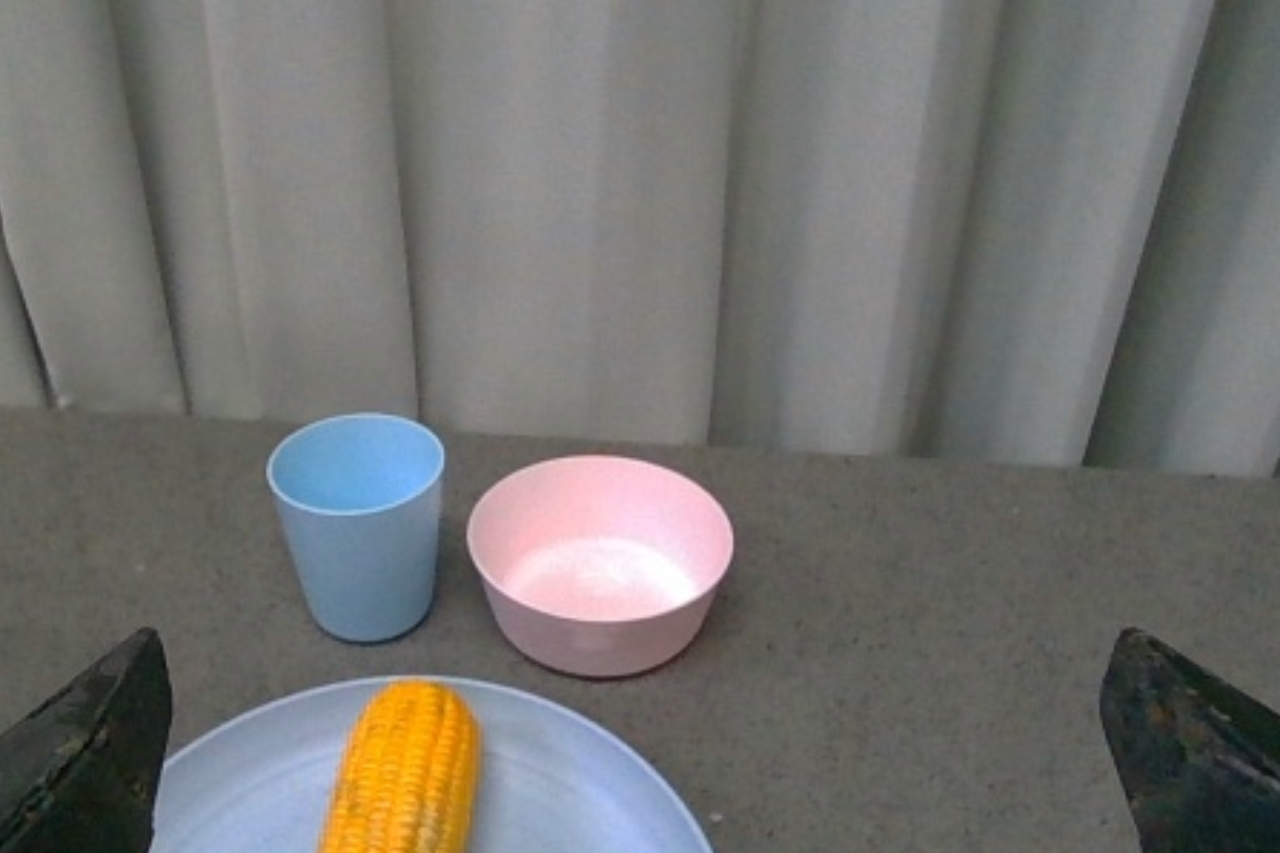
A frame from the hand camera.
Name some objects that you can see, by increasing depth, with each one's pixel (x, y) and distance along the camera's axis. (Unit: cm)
1. blue cup: [356, 496]; 53.7 cm
2. pink bowl: [591, 565]; 55.6 cm

